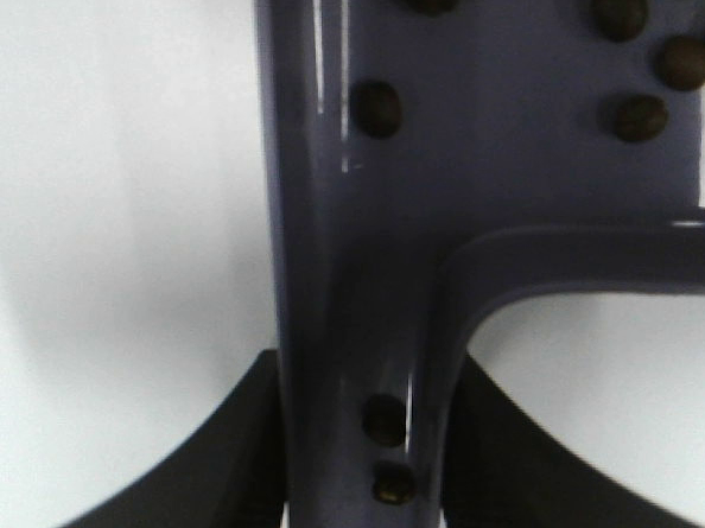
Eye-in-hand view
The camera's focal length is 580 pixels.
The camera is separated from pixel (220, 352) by 12.3 cm.
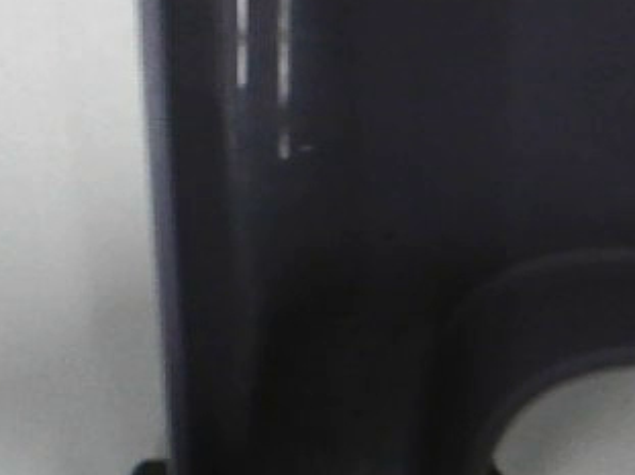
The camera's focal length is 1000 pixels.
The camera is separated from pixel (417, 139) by 11.1 cm.
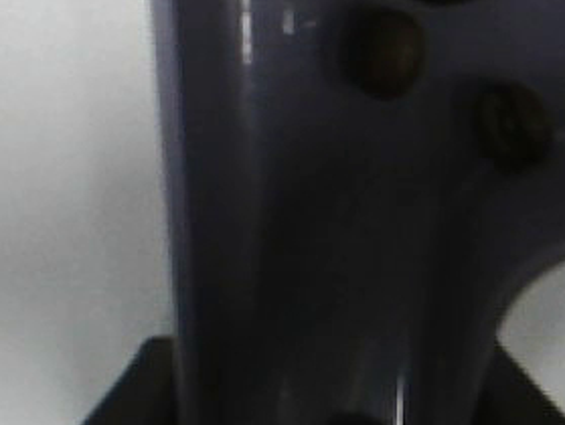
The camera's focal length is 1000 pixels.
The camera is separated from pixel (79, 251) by 12.0 cm.
